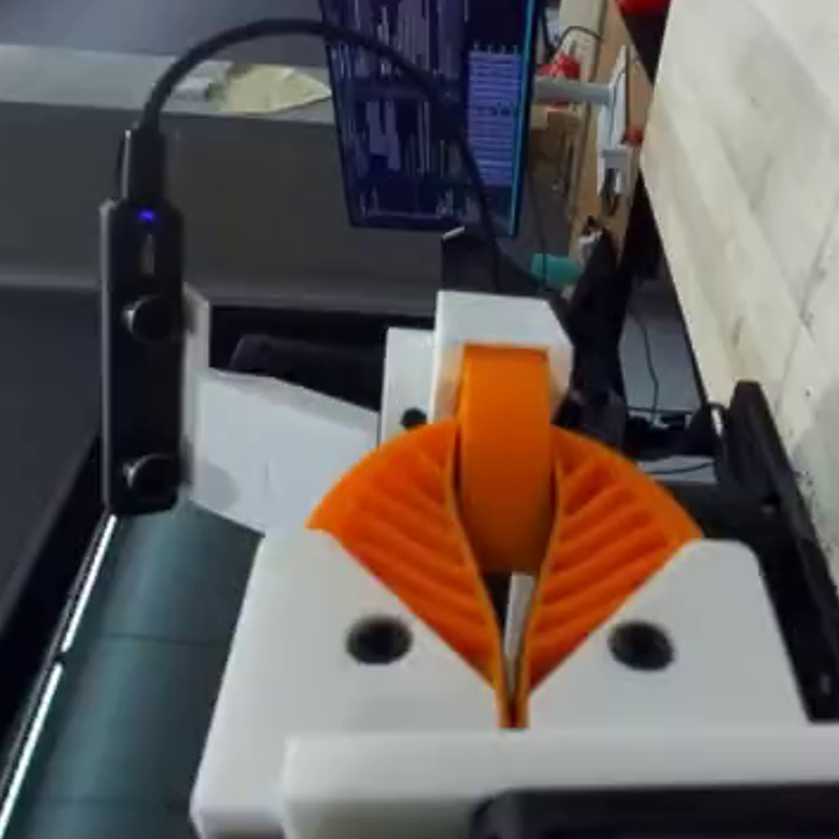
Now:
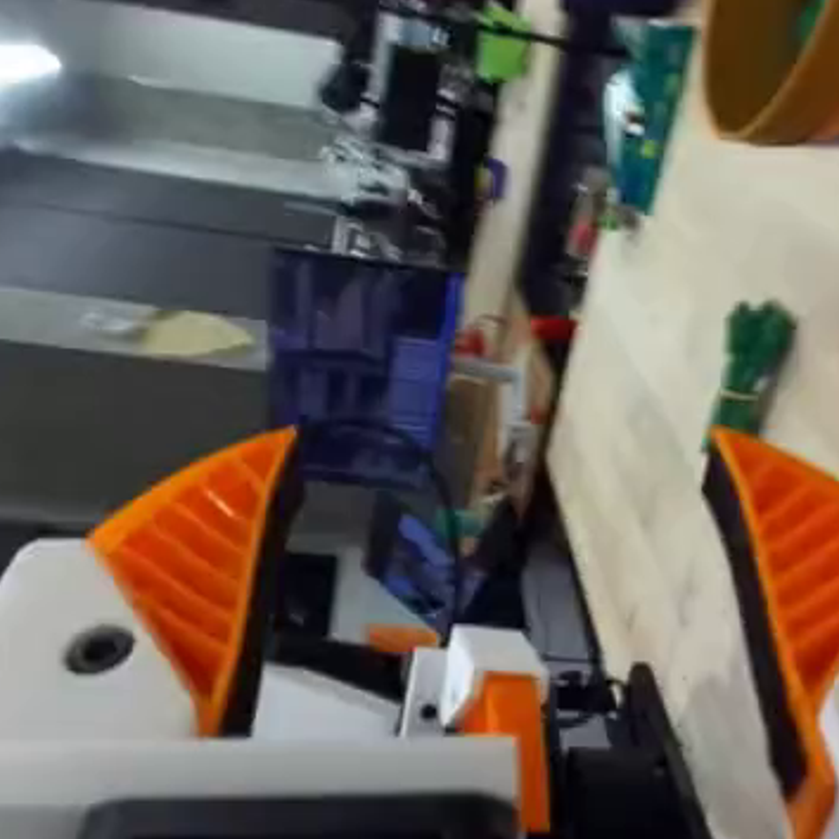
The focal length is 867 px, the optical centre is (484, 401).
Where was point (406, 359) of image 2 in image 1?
[484, 79]
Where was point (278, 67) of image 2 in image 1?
out of view
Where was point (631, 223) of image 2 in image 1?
out of view
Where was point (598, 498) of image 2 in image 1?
[700, 196]
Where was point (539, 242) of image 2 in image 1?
out of view
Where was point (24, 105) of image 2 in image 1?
out of view
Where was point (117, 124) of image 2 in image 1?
out of view
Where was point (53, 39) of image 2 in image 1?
out of view
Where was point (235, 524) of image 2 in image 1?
on the gripper
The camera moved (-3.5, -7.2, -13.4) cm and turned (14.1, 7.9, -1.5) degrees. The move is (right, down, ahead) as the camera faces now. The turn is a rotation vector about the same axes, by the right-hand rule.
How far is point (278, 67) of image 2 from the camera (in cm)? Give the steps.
Match in image 1: out of view, so can't triangulate
Depth ≈ 386.7 cm
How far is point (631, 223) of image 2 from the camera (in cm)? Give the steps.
Match in image 1: out of view, so can't triangulate
Depth ≈ 76.6 cm
